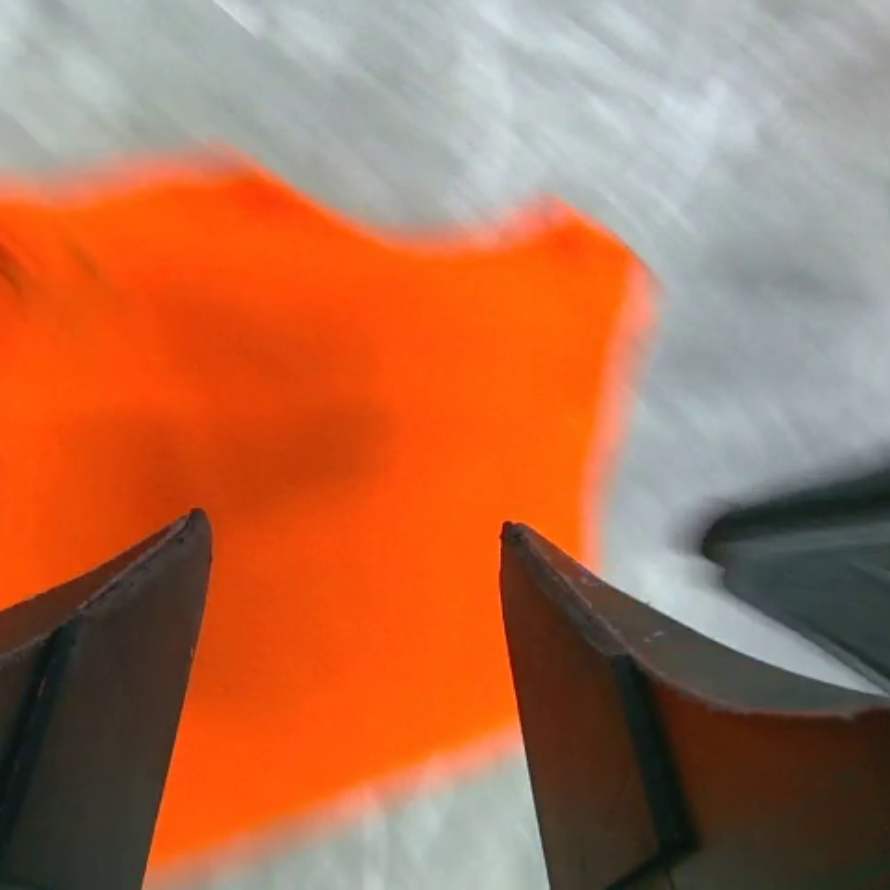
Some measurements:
Query: You're trying to reach the orange t-shirt seen at [254, 371]. Move left or right?
Result: left
Query: Distance from the jaw tips to the orange t-shirt seen at [254, 371] along the approach axis in inches? Just the number.
Result: 3.0
